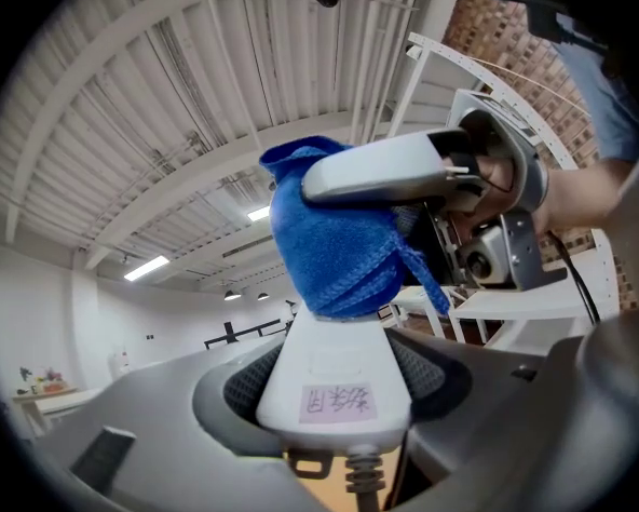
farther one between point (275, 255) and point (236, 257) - Point (275, 255).
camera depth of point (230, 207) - 8.4 ft.
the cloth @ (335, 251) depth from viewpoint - 0.3 ft.
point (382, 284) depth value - 0.3 ft.
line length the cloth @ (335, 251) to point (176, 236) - 12.1 ft.
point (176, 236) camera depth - 8.4 ft.
